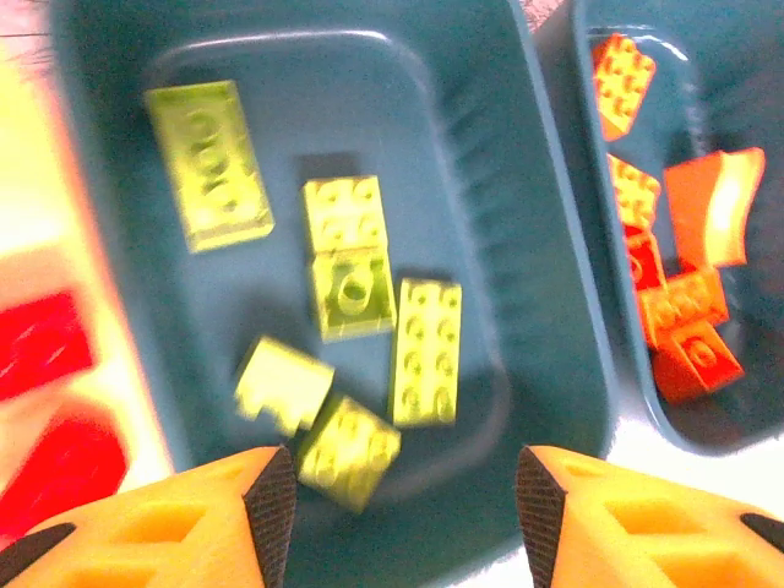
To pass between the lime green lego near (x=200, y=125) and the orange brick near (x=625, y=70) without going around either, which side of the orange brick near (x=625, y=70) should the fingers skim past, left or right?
Left.
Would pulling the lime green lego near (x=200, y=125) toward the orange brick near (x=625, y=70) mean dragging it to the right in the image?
Yes.
